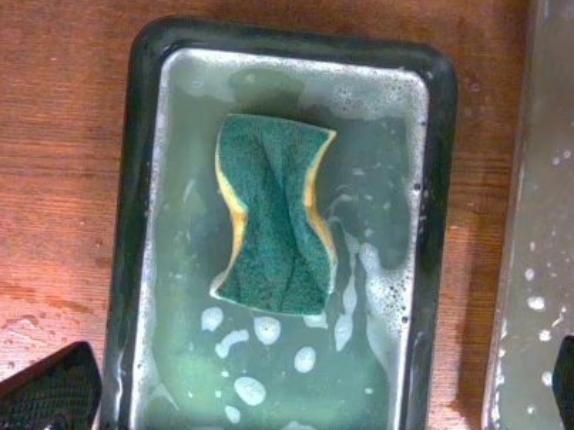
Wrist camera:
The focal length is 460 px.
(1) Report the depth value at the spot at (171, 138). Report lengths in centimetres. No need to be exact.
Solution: About 30 centimetres.
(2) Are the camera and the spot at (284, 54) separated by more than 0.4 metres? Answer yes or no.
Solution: no
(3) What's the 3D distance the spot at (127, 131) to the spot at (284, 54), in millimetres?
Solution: About 105 millimetres.
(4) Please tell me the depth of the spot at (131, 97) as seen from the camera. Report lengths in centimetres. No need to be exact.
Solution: Around 28 centimetres.
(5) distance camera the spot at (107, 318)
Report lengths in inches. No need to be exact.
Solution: 11 inches from the camera.
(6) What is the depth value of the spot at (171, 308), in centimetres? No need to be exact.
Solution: I'd say 30 centimetres.
